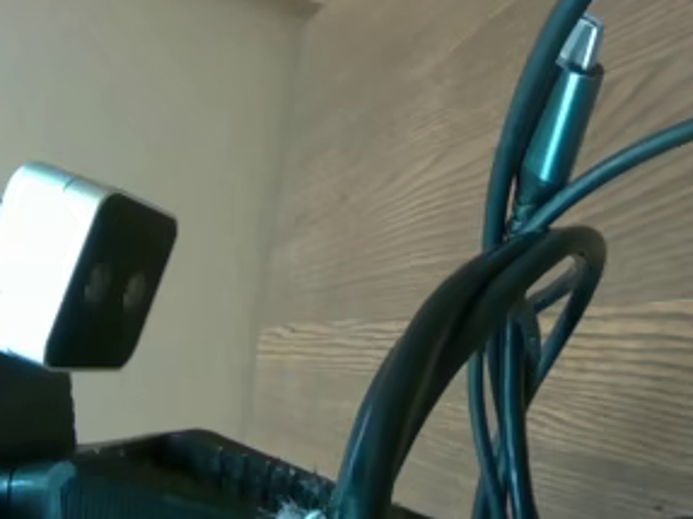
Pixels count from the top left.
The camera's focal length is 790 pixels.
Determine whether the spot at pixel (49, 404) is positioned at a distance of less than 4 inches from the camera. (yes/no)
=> No.
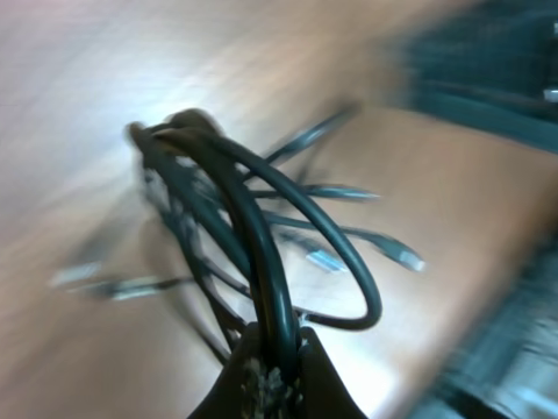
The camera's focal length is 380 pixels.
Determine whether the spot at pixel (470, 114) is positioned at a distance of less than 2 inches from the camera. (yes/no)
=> No.
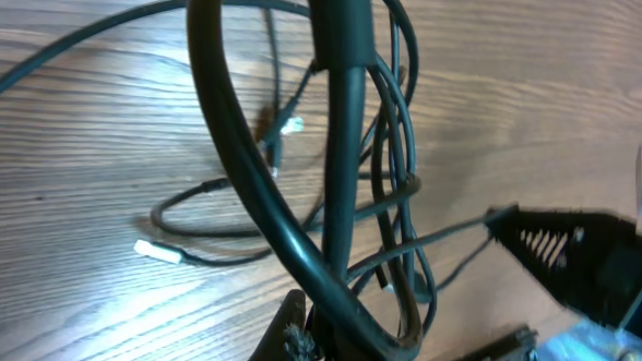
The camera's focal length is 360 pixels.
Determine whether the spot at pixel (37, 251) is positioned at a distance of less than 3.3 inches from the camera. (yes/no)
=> No.
